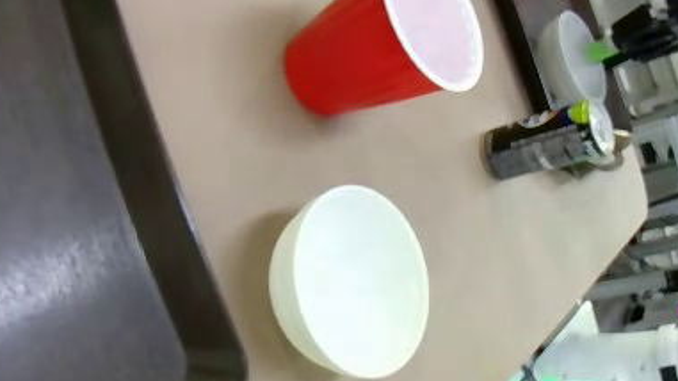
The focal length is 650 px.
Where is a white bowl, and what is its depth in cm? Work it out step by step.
Location: (351, 282)
Endpoints: (347, 186), (347, 376)
Size in the image = 376 - 186 = 190 px
True size ≈ 10.9 cm
Distance from the camera = focal length · true size / size in the image = 650 · 10.9 / 190 = 37.3 cm
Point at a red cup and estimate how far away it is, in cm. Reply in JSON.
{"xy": [374, 36], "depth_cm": 35.1}
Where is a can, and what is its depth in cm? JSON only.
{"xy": [552, 143], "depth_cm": 54.7}
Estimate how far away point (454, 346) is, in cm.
51.0
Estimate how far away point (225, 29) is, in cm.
37.9
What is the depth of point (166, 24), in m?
0.34
